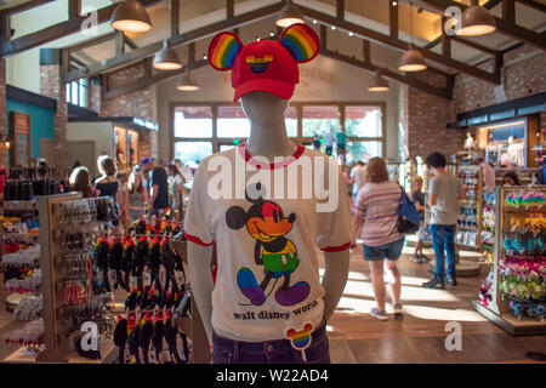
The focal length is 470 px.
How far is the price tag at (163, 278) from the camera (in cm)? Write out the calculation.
Edge pixels: (162, 265), (162, 289)
Actual size ≈ 15.6 cm
Size in the image = 289 - 265 = 24 px
Depth = focal length * actual size / size in the image = 470 * 15.6 / 24 = 305.5 cm
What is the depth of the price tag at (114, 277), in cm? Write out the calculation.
Edge pixels: (111, 268), (114, 288)
Actual size ≈ 13.2 cm
Size in the image = sqrt((114 - 111)^2 + (288 - 268)^2) = 20 px
Depth = focal length * actual size / size in the image = 470 * 13.2 / 20 = 310.2 cm
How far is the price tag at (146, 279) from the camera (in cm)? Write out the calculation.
Edge pixels: (146, 268), (146, 287)
Actual size ≈ 11.5 cm
Size in the image = 287 - 268 = 19 px
Depth = focal length * actual size / size in the image = 470 * 11.5 / 19 = 284.5 cm
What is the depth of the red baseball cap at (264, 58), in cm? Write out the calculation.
Edge pixels: (208, 61), (320, 49)
Actual size ≈ 33.1 cm
Size in the image = sqrt((320 - 208)^2 + (61 - 49)^2) = 113 px
Depth = focal length * actual size / size in the image = 470 * 33.1 / 113 = 137.7 cm
